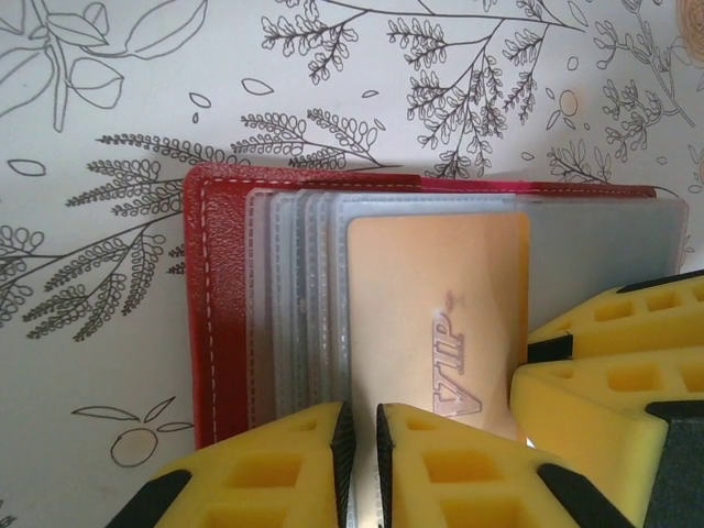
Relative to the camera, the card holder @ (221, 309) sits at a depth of 3.4 inches.
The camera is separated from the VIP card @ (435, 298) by 4.0 inches.
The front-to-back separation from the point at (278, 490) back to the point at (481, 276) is 1.9 inches.
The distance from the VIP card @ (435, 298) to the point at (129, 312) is 2.6 inches.
